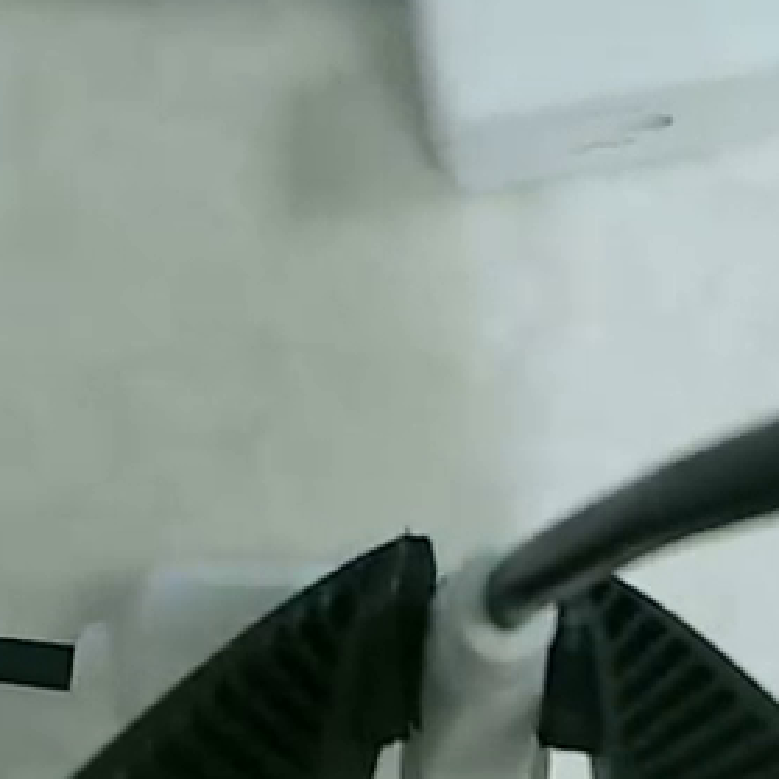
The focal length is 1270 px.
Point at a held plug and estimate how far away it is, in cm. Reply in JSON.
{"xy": [467, 732], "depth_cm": 12.3}
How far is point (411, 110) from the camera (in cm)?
15.0
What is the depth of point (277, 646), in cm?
11.3
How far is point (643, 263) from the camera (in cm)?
15.2
